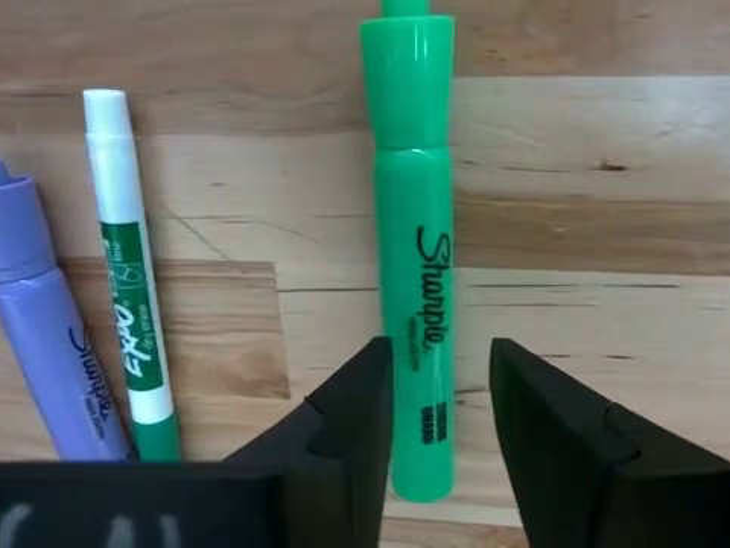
If I rotate the picture 270 degrees clockwise, is the gripper above or below the green label near (120, 235)? -> above
Moving the center of a region of interest from the green marker near (408, 38) over to the green label near (120, 235), is the horizontal move to the right or left? -> left
